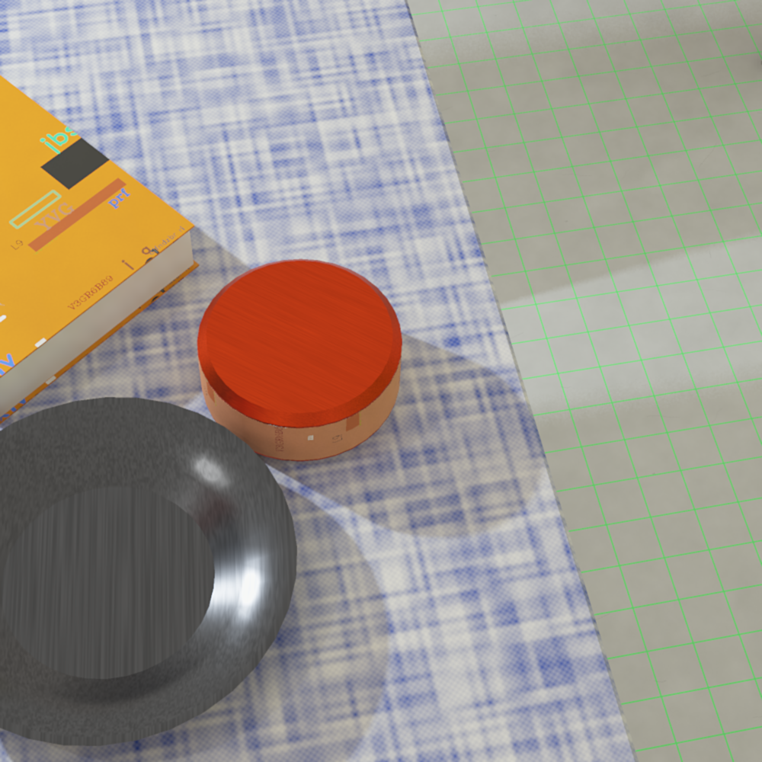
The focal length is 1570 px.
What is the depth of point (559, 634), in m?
0.613
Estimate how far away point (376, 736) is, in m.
0.589
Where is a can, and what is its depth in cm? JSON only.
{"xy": [300, 359], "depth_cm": 64.0}
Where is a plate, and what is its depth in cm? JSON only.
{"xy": [132, 568], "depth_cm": 62.0}
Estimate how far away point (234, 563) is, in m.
0.618
